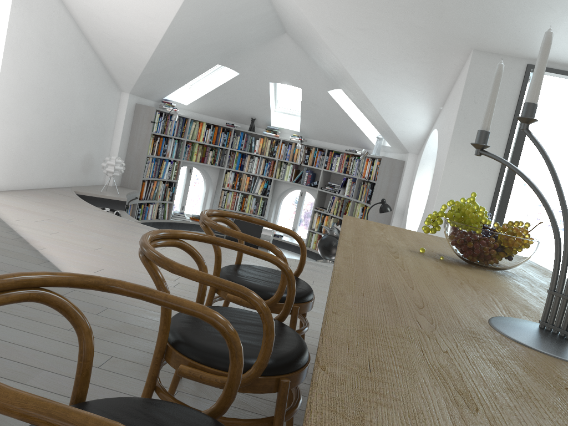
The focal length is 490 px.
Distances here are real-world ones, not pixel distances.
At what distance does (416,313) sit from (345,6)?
4194mm

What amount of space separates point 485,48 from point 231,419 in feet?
14.6

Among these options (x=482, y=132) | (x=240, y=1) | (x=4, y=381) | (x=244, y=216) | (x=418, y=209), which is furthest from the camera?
(x=418, y=209)

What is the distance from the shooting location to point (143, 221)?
829 cm

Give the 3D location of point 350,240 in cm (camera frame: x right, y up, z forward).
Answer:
(25, -16, 188)

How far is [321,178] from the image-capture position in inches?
357

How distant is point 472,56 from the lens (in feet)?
15.6

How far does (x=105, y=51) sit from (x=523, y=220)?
1756 cm

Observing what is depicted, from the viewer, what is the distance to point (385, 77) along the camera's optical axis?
555cm

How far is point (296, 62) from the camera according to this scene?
789cm

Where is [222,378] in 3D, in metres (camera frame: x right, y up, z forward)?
(-0.17, -0.49, 1.33)

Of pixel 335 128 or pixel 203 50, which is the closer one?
pixel 203 50

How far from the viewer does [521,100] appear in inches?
185

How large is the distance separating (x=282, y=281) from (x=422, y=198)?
17.0ft

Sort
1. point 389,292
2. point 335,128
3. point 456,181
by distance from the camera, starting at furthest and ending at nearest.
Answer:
point 335,128 > point 456,181 > point 389,292

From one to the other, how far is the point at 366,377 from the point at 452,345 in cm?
29

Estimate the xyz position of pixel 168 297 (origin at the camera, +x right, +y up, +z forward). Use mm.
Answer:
(-255, -219, 1086)

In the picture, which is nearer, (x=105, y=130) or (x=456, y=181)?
(x=456, y=181)

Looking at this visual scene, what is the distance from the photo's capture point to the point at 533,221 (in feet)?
62.6

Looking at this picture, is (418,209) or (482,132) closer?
(482,132)

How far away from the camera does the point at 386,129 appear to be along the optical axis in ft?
22.9

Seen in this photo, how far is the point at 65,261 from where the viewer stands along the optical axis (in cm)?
347

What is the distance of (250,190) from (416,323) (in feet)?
28.2
